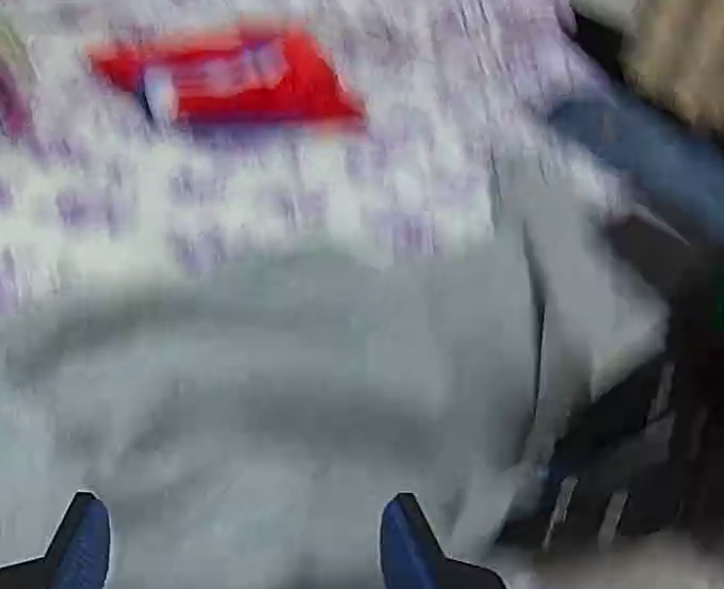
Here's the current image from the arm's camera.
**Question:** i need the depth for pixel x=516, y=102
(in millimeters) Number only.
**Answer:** 937

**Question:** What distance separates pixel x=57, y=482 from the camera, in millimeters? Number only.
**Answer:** 167

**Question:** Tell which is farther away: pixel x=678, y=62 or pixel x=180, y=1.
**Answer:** pixel x=678, y=62

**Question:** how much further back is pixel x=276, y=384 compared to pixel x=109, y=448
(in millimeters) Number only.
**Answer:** 44

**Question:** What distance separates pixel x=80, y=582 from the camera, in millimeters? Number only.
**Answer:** 92

